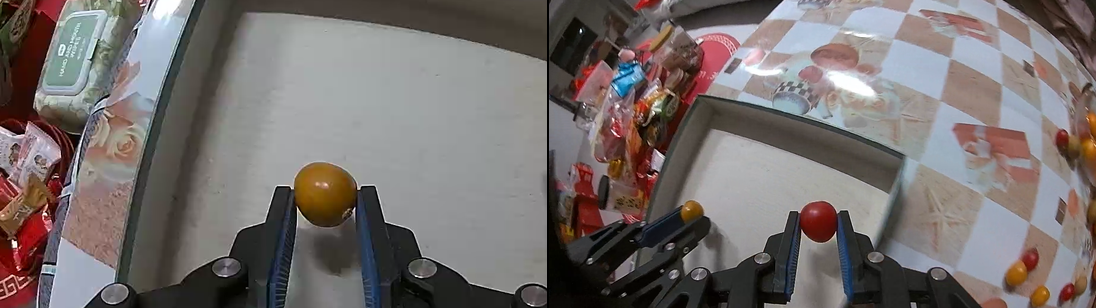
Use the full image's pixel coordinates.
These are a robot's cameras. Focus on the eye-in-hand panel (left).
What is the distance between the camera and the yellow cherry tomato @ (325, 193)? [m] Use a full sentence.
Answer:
The yellow cherry tomato @ (325, 193) has a depth from the camera of 0.112 m.
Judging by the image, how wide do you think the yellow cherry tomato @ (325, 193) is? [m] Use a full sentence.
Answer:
Edge to edge, the yellow cherry tomato @ (325, 193) spans 0.020 m.
